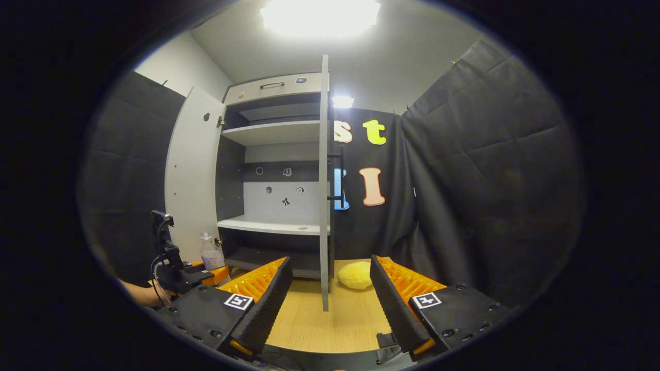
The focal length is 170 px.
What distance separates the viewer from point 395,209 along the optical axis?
1.116 meters

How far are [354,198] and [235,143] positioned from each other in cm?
84.0

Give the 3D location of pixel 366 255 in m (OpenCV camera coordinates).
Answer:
(0.261, 0.549, 1.095)

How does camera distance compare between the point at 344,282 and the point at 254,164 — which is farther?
the point at 254,164

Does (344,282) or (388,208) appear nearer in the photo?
(344,282)

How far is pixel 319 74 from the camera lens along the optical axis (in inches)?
22.25

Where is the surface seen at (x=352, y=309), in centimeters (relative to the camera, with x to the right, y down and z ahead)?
(8.8, 53.9, 48.1)

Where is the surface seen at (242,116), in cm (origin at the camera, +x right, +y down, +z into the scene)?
(-48.5, -45.3, 73.1)

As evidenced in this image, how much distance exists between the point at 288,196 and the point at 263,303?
83.7cm

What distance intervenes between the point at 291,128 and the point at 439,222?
3.299 feet

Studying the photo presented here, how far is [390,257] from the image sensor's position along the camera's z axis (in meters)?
1.095

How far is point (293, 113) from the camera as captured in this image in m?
0.762

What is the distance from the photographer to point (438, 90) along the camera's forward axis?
679 mm

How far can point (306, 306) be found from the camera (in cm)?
49.2

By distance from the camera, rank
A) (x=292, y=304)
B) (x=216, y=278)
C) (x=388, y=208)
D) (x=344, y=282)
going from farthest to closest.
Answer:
(x=388, y=208)
(x=344, y=282)
(x=292, y=304)
(x=216, y=278)

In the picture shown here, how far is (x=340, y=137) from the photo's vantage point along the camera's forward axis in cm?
112.5

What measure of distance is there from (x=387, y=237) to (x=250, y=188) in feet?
3.272

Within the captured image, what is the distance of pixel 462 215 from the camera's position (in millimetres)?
668

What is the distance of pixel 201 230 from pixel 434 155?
1.320 meters

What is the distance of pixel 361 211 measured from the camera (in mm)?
1108

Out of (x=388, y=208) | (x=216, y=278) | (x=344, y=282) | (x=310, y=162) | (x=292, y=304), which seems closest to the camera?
(x=216, y=278)

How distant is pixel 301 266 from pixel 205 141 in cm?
76.7

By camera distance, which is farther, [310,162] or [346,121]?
[346,121]
